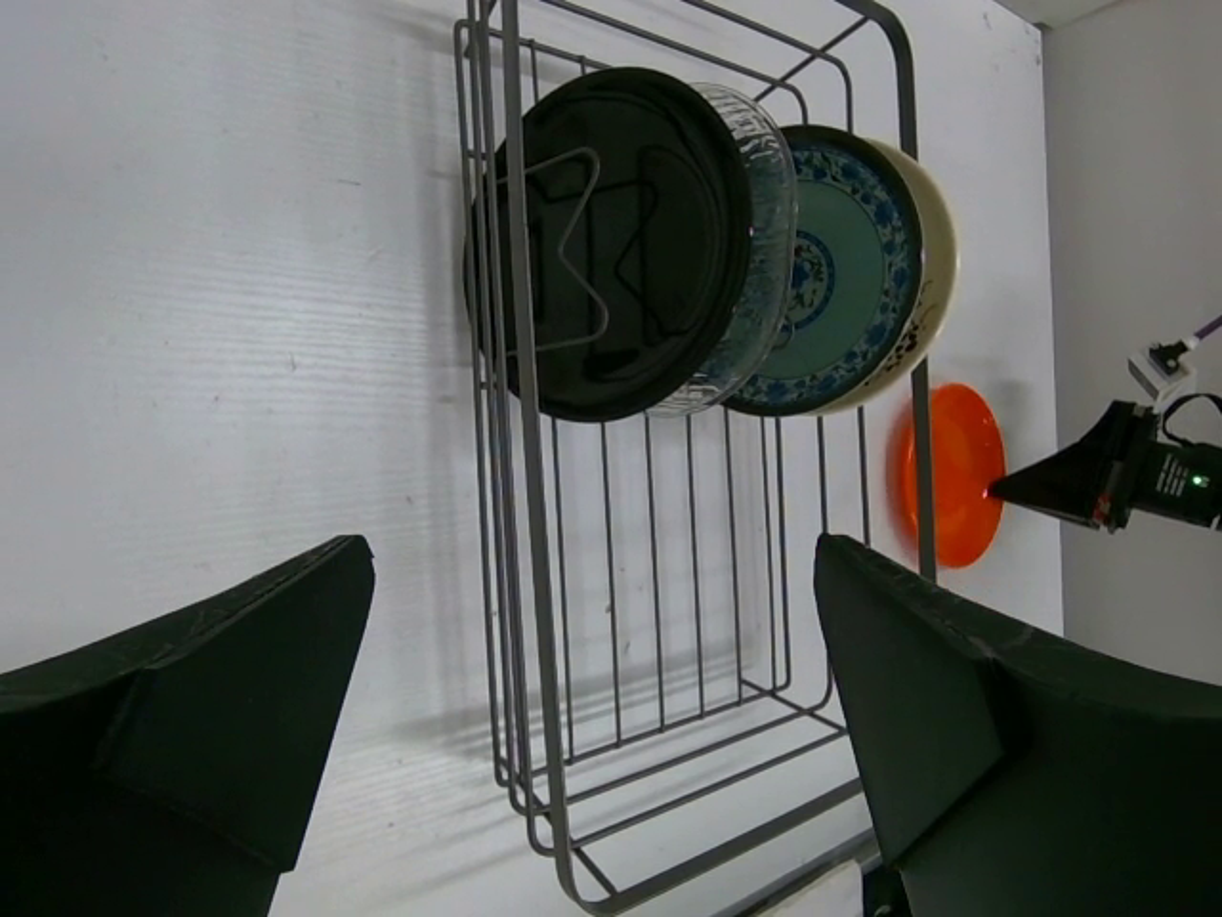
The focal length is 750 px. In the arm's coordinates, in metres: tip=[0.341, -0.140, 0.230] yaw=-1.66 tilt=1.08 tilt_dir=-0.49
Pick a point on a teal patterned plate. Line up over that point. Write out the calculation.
Teal patterned plate: at (854, 285)
Going straight down, the gripper lands at: (311, 533)
Gap right in the image ~ 0.235 m
Gap up in the image ~ 0.122 m
Image right, in the arm's axes = (cos(yaw), sin(yaw)) = (cos(-1.66), sin(-1.66)) = (-0.089, -0.996)
Image up, in the arm's axes = (-sin(yaw), cos(yaw)) = (0.996, -0.089)
Move = gap right * image right + gap up * image up = 0.235 * (-0.089, -0.996) + 0.122 * (0.996, -0.089) = (0.101, -0.245) m
New position = tip + move = (0.341, -0.140) + (0.101, -0.245) = (0.442, -0.385) m
Distance to move = sqrt(0.101**2 + (-0.245)**2) = 0.265 m
Lined up already (within 0.02 m)? 0.265 >= 0.02, so no
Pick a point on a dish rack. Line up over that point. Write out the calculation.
Dish rack: at (646, 526)
Going straight down, the gripper lands at: (311, 533)
Gap right in the image ~ 0.188 m
Gap up in the image ~ 0.000 m
Image right, in the arm's axes = (cos(yaw), sin(yaw)) = (cos(-1.66), sin(-1.66)) = (-0.089, -0.996)
Image up, in the arm's axes = (-sin(yaw), cos(yaw)) = (0.996, -0.089)
Move = gap right * image right + gap up * image up = 0.188 * (-0.089, -0.996) + 0.000 * (0.996, -0.089) = (-0.017, -0.187) m
New position = tip + move = (0.341, -0.140) + (-0.017, -0.187) = (0.324, -0.327) m
Distance to move = sqrt((-0.017)**2 + (-0.187)**2) = 0.188 m
Lined up already (within 0.02 m)? 0.188 >= 0.02, so no
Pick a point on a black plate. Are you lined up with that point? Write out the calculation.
Black plate: at (659, 239)
Going straight down, the gripper lands at: (311, 533)
Gap right in the image ~ 0.110 m
Gap up in the image ~ 0.120 m
Image right, in the arm's axes = (cos(yaw), sin(yaw)) = (cos(-1.66), sin(-1.66)) = (-0.089, -0.996)
Image up, in the arm's axes = (-sin(yaw), cos(yaw)) = (0.996, -0.089)
Move = gap right * image right + gap up * image up = 0.110 * (-0.089, -0.996) + 0.120 * (0.996, -0.089) = (0.110, -0.120) m
New position = tip + move = (0.341, -0.140) + (0.110, -0.120) = (0.451, -0.260) m
Distance to move = sqrt(0.110**2 + (-0.120)**2) = 0.163 m
Lined up (within 0.02 m)? 0.163 >= 0.02, so no
